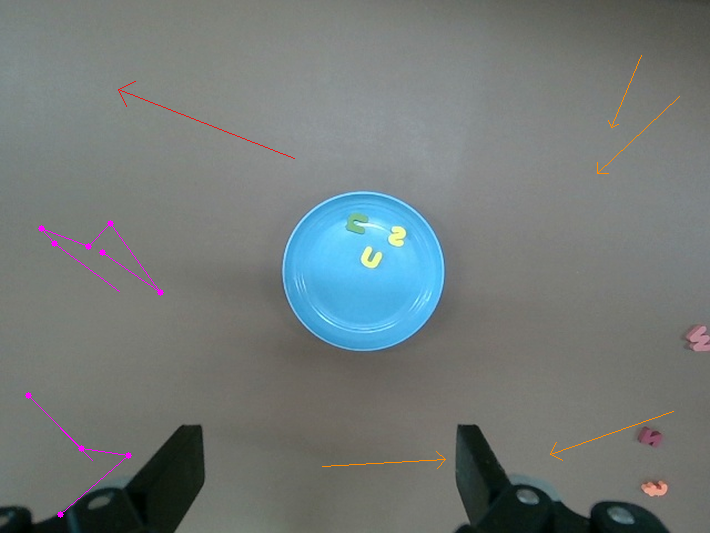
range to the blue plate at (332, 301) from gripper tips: 388 mm
